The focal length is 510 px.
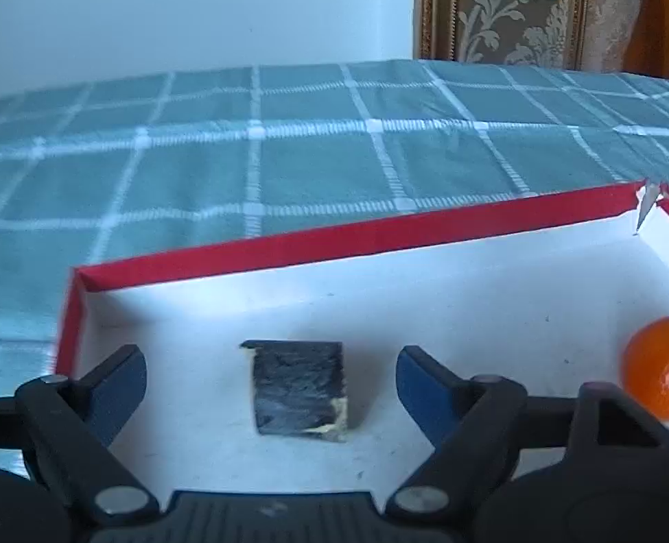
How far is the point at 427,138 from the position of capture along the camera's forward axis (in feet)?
1.21

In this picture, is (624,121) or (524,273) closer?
(524,273)

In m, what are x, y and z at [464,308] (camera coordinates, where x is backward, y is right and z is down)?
(-0.225, 0.058, 0.017)

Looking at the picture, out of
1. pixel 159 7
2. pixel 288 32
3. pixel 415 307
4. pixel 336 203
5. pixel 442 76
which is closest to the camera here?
pixel 415 307

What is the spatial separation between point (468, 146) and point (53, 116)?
0.37m

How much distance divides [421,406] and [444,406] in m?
0.01

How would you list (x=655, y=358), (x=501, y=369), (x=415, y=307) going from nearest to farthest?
(x=655, y=358) < (x=501, y=369) < (x=415, y=307)

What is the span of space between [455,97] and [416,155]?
0.13 m

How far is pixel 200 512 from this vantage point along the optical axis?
0.06 metres

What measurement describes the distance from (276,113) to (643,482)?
1.261 feet

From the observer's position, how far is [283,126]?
0.38m

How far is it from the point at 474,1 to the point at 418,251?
2.117ft

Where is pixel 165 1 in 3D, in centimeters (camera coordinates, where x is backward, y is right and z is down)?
(-60.3, -22.5, -36.9)

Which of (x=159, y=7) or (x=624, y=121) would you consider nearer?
(x=624, y=121)

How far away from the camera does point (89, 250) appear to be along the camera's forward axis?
0.26 m

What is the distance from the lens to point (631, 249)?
26.1 cm

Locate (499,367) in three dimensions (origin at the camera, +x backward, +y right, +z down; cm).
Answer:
(-20.0, 6.8, 4.0)

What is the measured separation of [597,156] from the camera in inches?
14.25

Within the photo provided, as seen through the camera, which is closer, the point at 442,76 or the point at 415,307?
the point at 415,307

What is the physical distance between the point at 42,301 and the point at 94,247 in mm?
48

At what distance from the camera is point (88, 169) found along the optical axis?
1.072ft

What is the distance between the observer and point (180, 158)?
338 millimetres

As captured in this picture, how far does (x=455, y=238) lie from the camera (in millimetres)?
236
